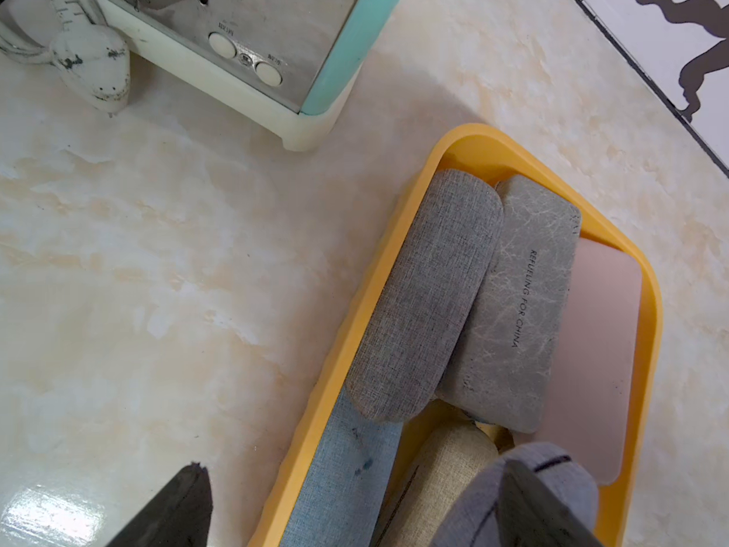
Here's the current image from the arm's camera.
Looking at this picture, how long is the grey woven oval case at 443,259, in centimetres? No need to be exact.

16

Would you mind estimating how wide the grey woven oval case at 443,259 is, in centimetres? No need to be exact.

5

